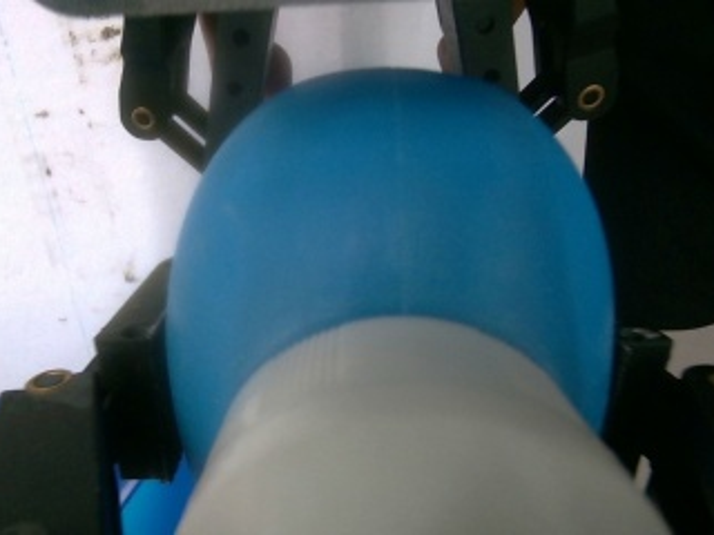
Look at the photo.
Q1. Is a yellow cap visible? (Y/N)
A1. N.

Q2. Tell me the distance from the camera to the pale grey cap near x=407, y=435. Round it. If something is missing from the image, reply "n/a".
A2. Approx. 2 in.

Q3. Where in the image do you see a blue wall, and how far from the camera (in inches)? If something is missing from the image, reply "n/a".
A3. n/a

